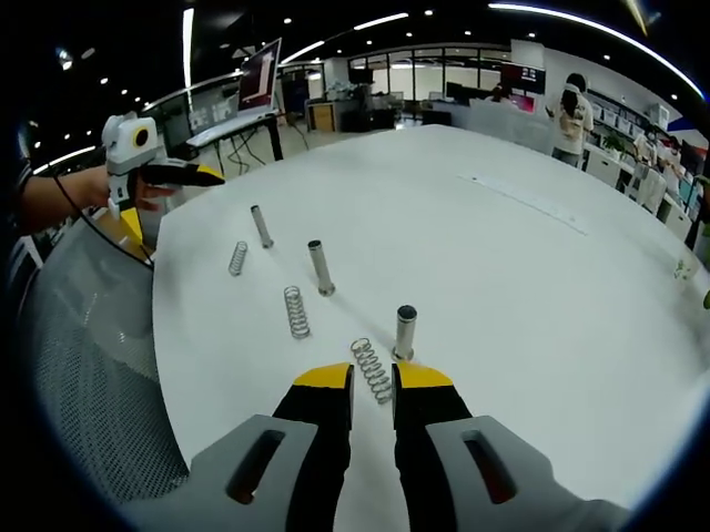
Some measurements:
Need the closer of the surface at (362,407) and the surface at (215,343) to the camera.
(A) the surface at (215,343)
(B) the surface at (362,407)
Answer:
B
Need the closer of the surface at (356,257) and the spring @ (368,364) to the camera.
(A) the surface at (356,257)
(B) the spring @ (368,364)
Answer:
B
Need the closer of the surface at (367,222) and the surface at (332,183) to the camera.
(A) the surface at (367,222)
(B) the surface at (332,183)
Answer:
A
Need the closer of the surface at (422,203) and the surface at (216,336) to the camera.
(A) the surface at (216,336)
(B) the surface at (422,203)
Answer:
A
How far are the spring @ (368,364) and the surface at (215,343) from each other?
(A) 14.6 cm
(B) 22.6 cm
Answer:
A
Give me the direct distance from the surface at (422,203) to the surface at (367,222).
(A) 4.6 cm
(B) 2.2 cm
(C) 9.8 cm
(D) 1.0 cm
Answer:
C
